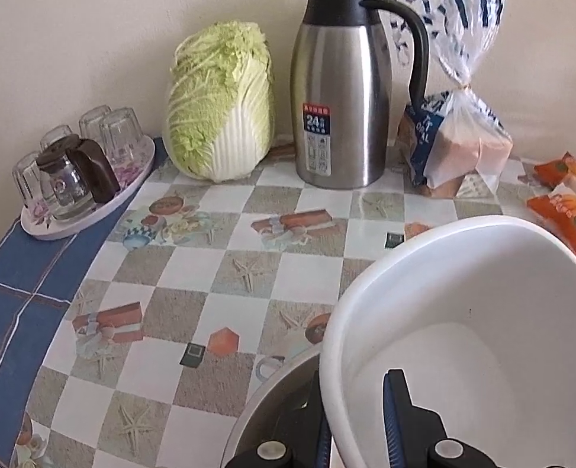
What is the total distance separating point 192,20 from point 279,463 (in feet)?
1.964

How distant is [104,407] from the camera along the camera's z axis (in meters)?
0.286

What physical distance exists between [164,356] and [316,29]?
37.6 cm

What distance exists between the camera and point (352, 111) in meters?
0.408

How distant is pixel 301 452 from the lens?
0.241ft

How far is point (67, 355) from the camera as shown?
0.331 m

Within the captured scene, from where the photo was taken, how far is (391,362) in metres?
0.133

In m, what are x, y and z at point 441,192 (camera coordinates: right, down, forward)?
(0.194, -0.057, 0.435)

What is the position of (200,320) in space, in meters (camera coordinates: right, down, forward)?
(-0.088, 0.082, 0.347)

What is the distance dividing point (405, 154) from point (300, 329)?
29.6 centimetres

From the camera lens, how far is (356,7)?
34.0 centimetres

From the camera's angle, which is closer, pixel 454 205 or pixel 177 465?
pixel 177 465

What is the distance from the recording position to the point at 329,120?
0.414m

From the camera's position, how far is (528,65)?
0.417 meters

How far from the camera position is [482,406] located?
0.124 metres

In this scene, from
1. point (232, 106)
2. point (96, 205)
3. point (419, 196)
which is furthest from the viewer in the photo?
point (96, 205)

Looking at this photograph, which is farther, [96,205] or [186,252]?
[96,205]

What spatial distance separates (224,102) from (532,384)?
0.402 meters

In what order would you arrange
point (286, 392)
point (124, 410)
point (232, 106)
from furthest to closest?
point (232, 106) → point (124, 410) → point (286, 392)

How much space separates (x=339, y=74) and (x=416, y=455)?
1.300ft

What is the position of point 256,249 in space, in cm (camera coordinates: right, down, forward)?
(-3.6, 1.7, 40.9)

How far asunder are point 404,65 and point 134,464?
1.652 ft

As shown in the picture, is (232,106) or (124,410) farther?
(232,106)
